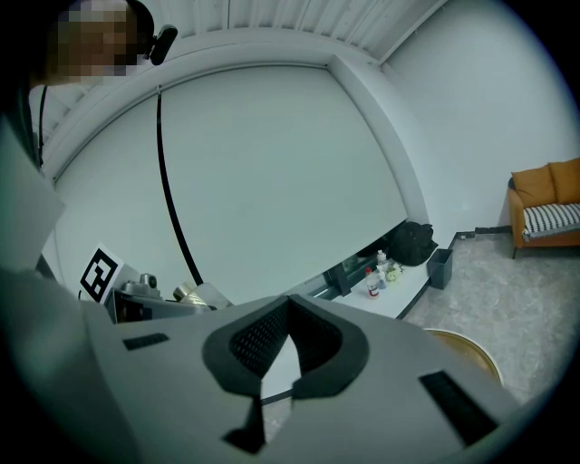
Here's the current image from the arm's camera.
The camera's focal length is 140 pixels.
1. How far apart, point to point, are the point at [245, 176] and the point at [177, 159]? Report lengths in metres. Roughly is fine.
0.47 metres.
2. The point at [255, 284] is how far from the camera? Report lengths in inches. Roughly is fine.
30 inches.
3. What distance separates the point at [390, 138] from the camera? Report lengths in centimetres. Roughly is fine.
95 centimetres.
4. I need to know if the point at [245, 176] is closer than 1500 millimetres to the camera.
Yes.
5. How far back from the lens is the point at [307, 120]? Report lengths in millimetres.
891 millimetres.
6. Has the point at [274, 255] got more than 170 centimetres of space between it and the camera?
No.
